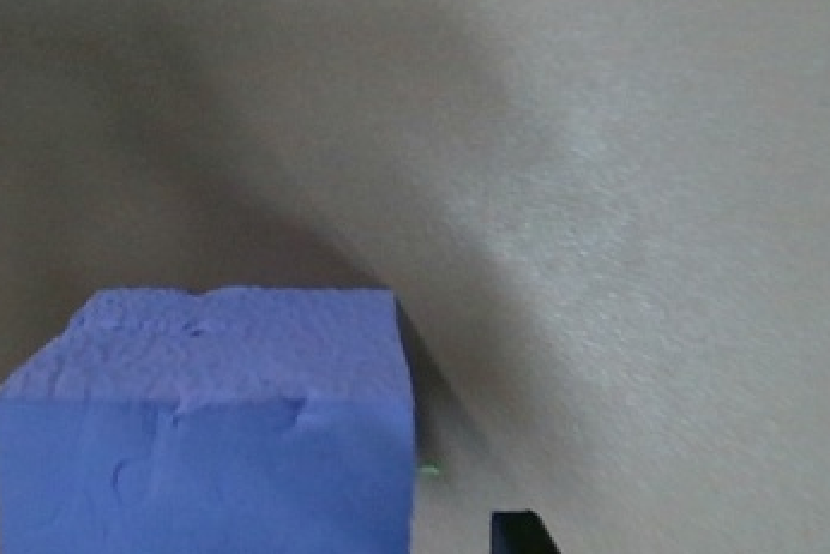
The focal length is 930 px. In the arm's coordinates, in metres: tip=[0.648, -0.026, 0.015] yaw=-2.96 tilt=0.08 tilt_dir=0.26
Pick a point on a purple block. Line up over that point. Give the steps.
Purple block: at (205, 454)
Going straight down, the gripper lands at: (220, 526)
Error right in the picture ≈ 0.003 m
Error up in the picture ≈ 0.029 m
Picture right, in the arm's axes = (cos(yaw), sin(yaw)) = (cos(-2.96), sin(-2.96)) = (-0.984, -0.181)
Picture up, in the arm's axes = (-sin(yaw), cos(yaw)) = (0.181, -0.984)
Move = error right * picture right + error up * picture up = 0.003 * (-0.984, -0.181) + 0.029 * (0.181, -0.984) = (0.002, -0.029) m
New position = tip + move = (0.648, -0.026) + (0.002, -0.029) = (0.650, -0.055) m
Length of the move = sqrt(0.002^2 + (-0.029)^2) = 0.029 m
Lined up before moving (within 0.02 m)? 0.029 >= 0.02, so no
